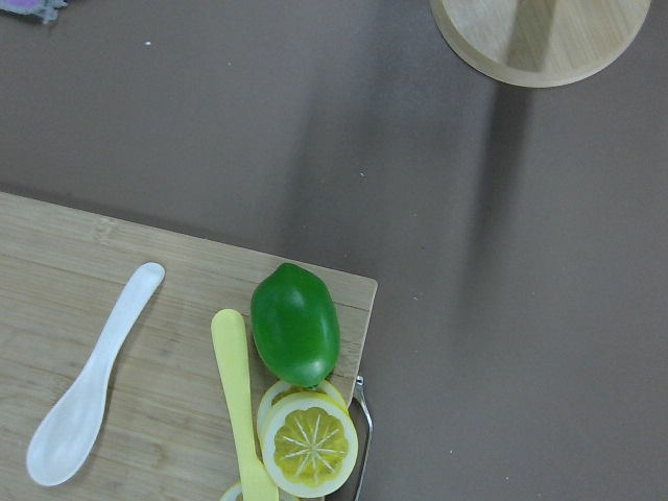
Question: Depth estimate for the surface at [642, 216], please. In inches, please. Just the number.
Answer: 12.1

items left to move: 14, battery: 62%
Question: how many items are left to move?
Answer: there are 14 items left to move.

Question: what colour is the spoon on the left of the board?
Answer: the spoon is white.

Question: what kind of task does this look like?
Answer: maybe sorting or handling kitchen items

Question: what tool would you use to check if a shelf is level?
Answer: a spirit level

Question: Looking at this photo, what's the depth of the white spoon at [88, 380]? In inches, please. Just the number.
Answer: 11.7

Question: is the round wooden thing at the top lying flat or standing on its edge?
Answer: it's lying flat.

